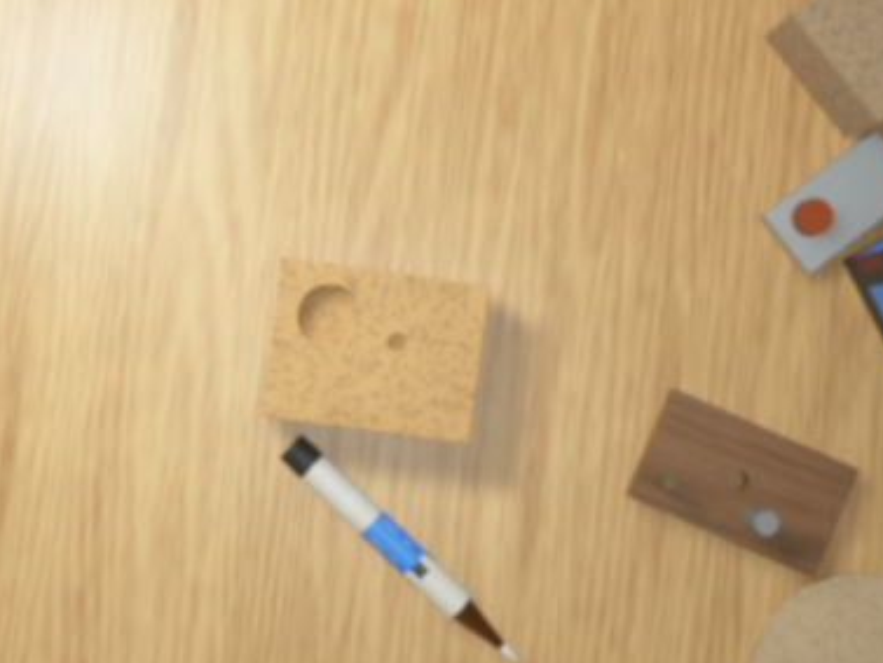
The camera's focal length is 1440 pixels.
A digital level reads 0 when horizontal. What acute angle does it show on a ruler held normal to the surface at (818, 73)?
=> about 0 deg
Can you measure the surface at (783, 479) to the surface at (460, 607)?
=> about 166 mm
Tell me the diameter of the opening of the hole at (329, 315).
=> about 29 mm
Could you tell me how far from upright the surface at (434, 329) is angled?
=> about 90 deg
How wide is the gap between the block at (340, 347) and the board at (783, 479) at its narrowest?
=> about 82 mm
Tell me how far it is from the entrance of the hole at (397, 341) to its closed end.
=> about 6 mm
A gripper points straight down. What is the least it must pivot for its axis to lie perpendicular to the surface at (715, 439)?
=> about 0 deg
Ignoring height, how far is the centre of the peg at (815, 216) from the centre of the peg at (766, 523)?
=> about 147 mm
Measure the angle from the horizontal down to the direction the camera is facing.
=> about 86 deg
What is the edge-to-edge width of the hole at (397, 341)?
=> about 9 mm
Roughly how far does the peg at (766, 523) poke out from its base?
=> about 22 mm
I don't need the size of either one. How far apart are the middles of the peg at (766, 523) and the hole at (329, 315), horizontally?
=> about 222 mm
